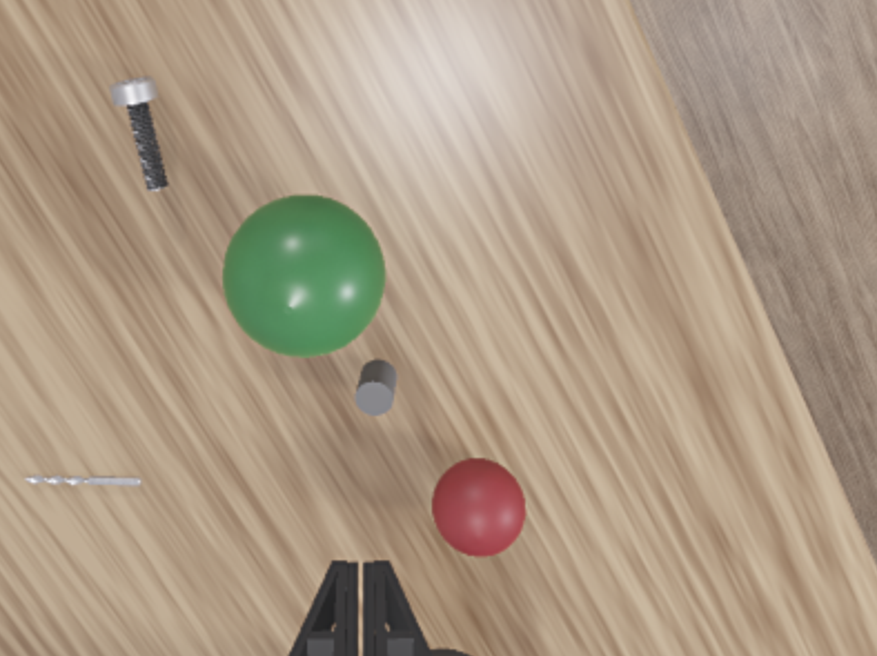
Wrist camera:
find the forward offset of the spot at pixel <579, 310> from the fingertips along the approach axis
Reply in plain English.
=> To be level with the spot at pixel <579, 310>, the gripper must still advance 20.2 cm.
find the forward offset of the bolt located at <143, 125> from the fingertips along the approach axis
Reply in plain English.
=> To be level with the bolt located at <143, 125>, the gripper must still advance 20.5 cm.
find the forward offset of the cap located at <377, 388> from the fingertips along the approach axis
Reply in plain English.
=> To be level with the cap located at <377, 388>, the gripper must still advance 19.4 cm.
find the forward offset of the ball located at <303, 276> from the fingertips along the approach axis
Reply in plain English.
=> To be level with the ball located at <303, 276>, the gripper must still advance 14.9 cm.
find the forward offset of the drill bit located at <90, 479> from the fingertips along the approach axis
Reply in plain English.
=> To be level with the drill bit located at <90, 479>, the gripper must still advance 23.6 cm.
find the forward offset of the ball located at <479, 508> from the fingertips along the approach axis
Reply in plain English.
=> To be level with the ball located at <479, 508>, the gripper must still advance 17.5 cm.
